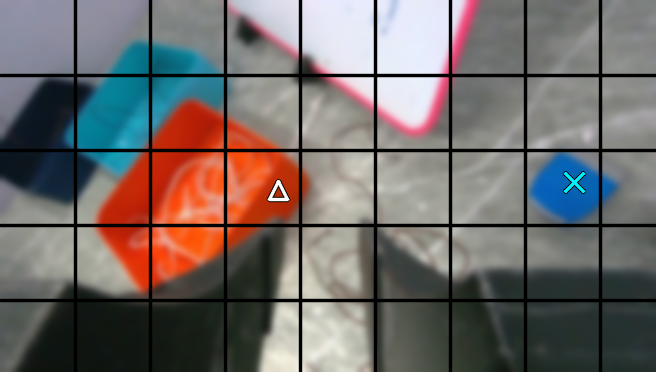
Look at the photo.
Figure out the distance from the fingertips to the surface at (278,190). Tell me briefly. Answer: About 17 cm.
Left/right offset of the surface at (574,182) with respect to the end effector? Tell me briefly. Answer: 18 cm right.
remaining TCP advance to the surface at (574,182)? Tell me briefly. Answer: Around 7 cm to go.
